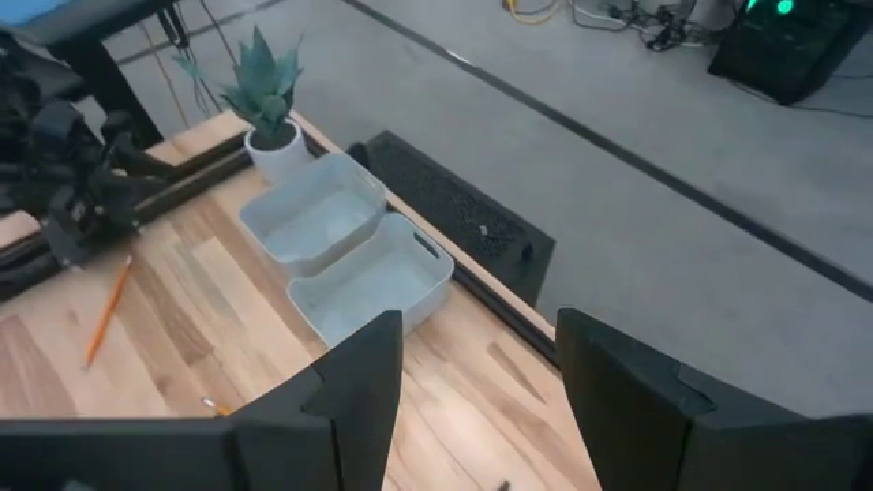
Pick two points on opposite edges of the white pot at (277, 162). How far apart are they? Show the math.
True size: about 9.3 cm
Edge pixels: (253, 161), (303, 136)
Size in the image = sqrt((303 - 253)^2 + (161 - 136)^2) = 56 px
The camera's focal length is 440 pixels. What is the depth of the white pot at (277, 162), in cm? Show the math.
Depth = focal length * true size / size in the image = 440 * 9.3 / 56 = 73.1 cm
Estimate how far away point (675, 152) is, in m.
2.06
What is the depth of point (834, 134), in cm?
208.2
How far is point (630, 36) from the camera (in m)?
2.67
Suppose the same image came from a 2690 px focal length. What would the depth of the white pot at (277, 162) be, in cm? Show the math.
Depth = focal length * true size / size in the image = 2690 * 9.3 / 56 = 446.7 cm
